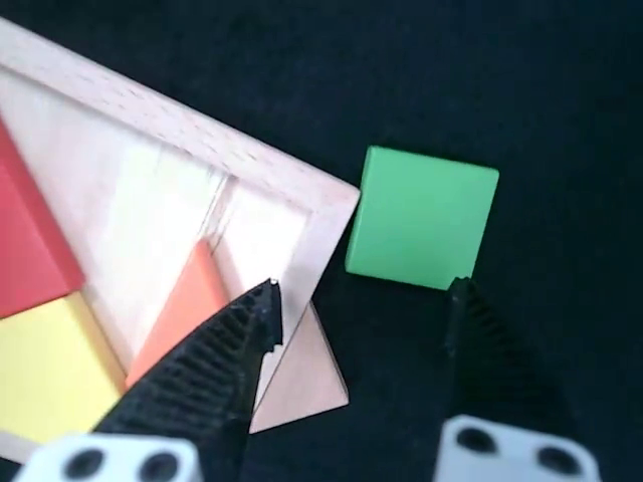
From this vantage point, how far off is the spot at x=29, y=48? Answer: approx. 12.1 cm
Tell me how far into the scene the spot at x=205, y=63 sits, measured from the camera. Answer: approx. 12.5 cm
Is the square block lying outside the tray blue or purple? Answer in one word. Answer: Green
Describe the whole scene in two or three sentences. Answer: A pale wooden tray holding red, yellow and orange blocks sits at the left on a black surface. A green square block lies just outside the tray, and a pale wood-coloured triangular piece pokes out by the tray's edge. Two black ribbed gripper fingers with white bases reach in from the bottom.
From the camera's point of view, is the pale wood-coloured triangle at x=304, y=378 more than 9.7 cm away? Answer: yes
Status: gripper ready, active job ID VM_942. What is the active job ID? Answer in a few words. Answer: VM_942
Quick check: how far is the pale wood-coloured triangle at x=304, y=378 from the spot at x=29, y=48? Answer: approx. 12.0 cm
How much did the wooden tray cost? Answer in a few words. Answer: Can't tell from the photo
